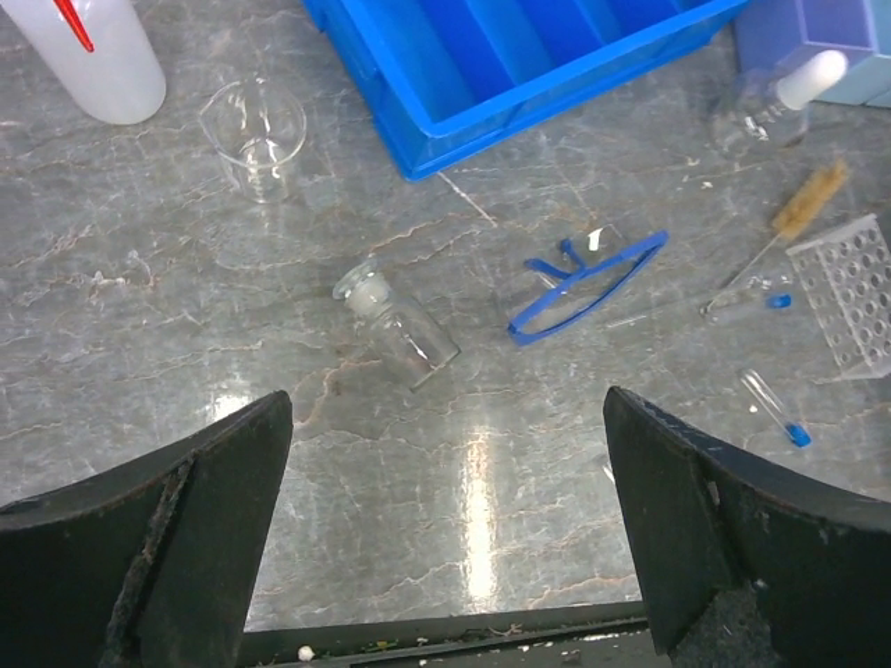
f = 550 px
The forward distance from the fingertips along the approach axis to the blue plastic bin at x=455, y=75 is 0.35m.
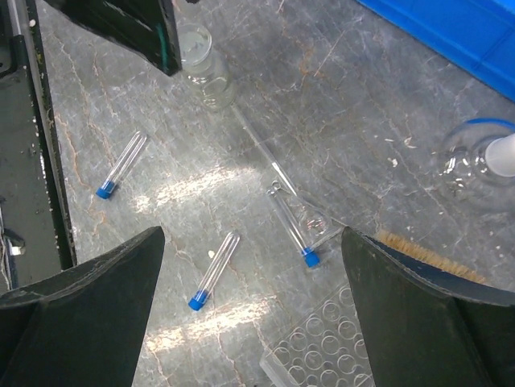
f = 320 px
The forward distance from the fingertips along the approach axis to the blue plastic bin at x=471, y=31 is 0.20m.
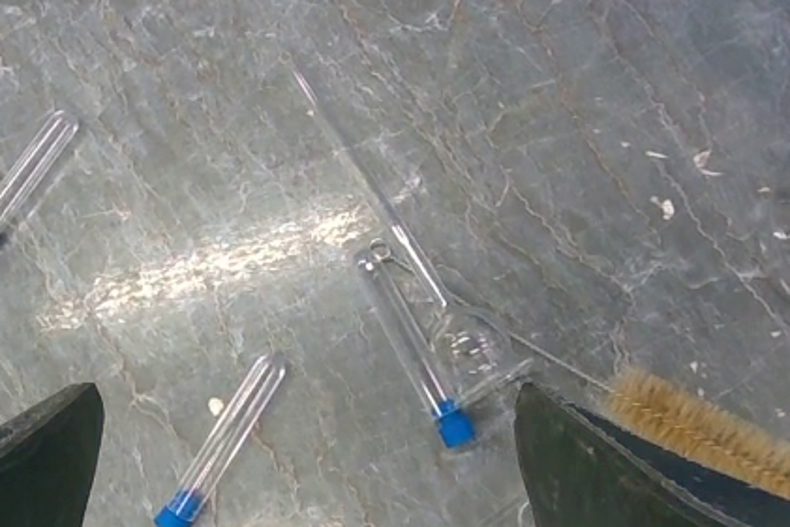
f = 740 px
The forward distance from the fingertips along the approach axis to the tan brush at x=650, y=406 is 0.07m.
